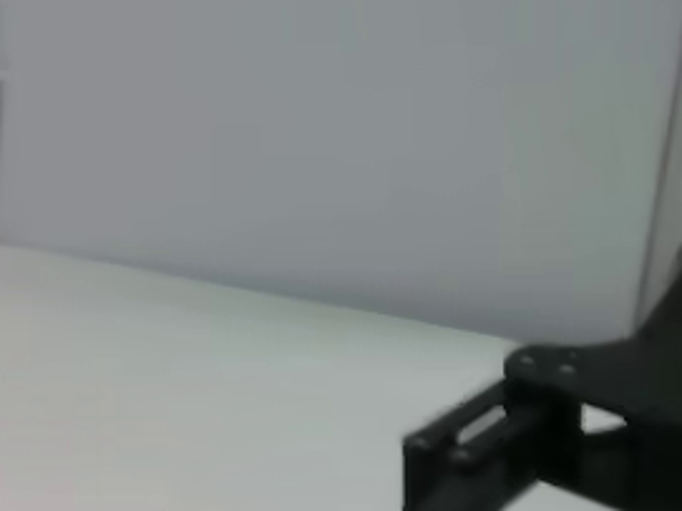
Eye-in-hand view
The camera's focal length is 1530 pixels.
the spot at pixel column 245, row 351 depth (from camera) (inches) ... 32
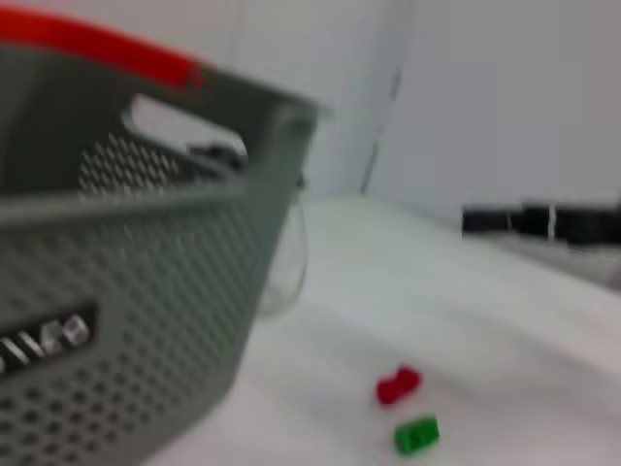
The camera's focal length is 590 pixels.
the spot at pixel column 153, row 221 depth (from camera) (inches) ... 9
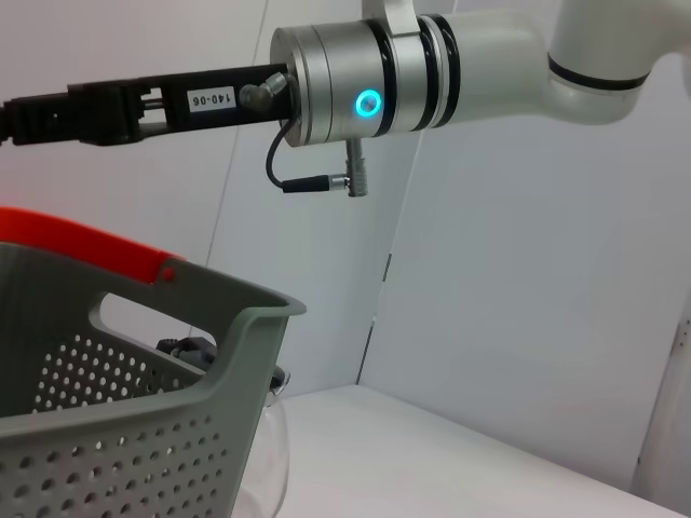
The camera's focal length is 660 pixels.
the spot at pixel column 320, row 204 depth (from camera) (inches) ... 32
